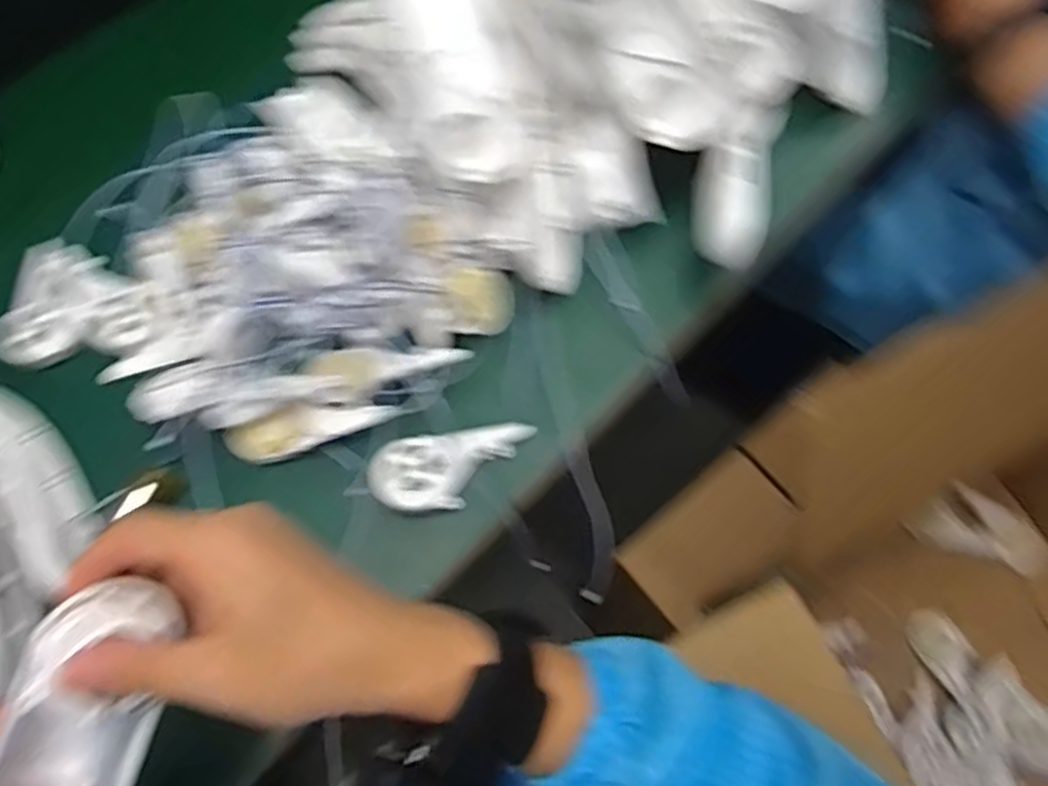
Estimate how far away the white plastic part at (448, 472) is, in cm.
44.7
